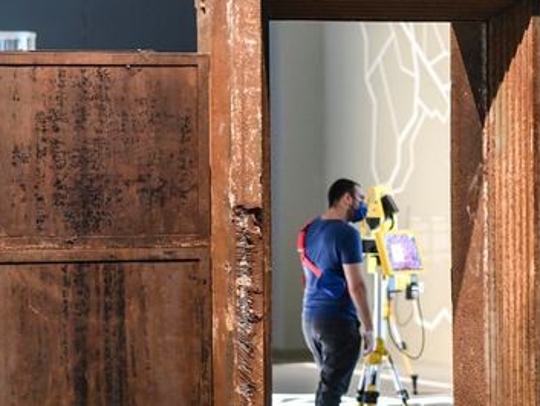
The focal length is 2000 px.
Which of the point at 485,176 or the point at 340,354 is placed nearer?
the point at 485,176

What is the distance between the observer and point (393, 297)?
17.8m

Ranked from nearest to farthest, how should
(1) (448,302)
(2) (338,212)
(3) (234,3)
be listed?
(3) (234,3)
(2) (338,212)
(1) (448,302)

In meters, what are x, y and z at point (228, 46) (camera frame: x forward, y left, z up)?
(7.30, 0.15, 0.57)

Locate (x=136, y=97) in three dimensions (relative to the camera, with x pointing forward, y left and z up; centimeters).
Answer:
(749, 50, 39)

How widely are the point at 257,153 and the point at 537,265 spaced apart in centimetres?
121

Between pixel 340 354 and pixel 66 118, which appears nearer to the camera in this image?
pixel 66 118

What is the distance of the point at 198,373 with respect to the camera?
754 cm

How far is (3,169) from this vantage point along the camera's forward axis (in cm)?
738

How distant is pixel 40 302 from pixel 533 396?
1.92m

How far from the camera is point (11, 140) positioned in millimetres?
7380

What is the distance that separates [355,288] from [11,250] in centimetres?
345

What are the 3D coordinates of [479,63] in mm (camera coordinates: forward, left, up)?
(8009, -842, 560)

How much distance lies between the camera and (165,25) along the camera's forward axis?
23.1 m

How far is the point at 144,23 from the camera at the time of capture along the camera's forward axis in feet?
75.4

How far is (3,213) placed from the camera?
24.2 feet

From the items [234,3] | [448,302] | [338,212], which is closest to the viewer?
[234,3]

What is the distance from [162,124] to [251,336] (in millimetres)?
864

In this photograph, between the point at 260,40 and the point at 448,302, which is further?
the point at 448,302

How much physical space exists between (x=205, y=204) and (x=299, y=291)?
12.6 meters

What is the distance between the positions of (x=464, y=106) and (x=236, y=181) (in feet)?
4.08

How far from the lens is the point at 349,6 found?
25.7 feet

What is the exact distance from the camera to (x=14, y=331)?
7374 millimetres
